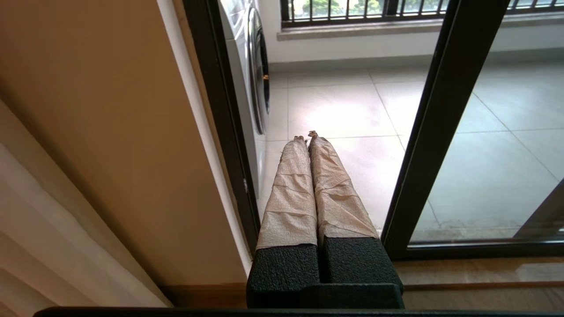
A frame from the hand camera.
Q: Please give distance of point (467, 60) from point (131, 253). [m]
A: 0.958 metres
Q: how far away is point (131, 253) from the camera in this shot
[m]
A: 0.829 metres
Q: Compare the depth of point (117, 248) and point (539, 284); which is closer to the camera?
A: point (117, 248)
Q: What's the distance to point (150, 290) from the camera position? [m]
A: 0.819 metres
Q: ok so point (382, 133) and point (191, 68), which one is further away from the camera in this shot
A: point (382, 133)
